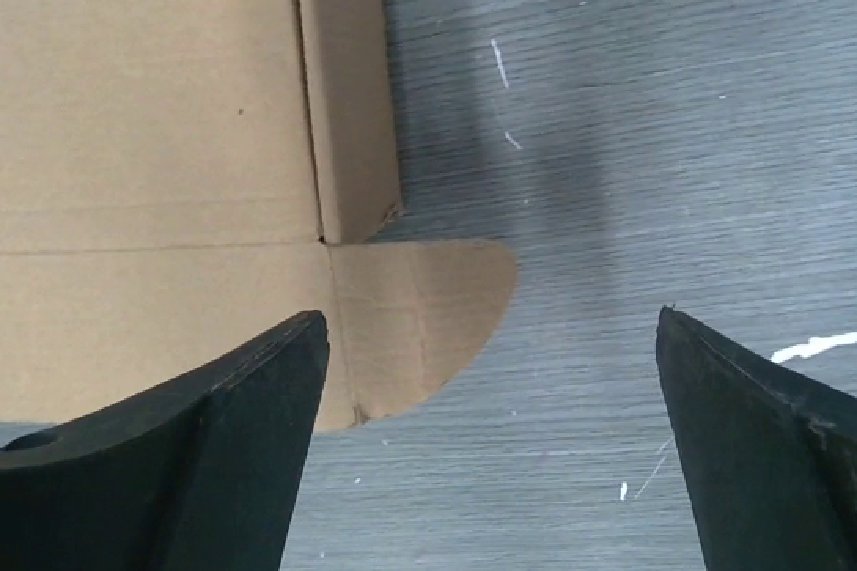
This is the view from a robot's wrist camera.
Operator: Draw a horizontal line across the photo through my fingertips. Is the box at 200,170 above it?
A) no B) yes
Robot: B) yes
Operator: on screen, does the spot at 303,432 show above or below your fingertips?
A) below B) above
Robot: A) below
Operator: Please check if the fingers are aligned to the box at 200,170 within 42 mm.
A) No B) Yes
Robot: A) No
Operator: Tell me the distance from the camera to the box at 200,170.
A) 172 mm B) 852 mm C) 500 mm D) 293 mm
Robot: A) 172 mm
